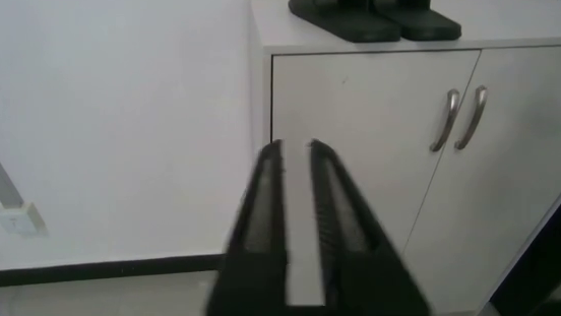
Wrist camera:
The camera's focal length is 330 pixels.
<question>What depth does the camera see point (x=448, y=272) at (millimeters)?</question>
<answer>771mm</answer>
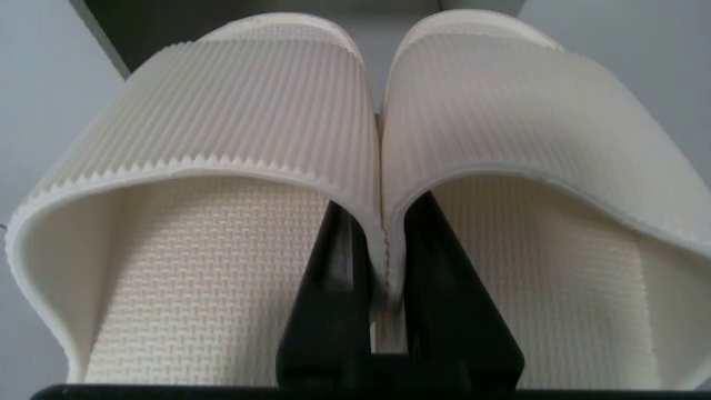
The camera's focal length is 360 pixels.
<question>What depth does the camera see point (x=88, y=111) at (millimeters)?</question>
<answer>287mm</answer>
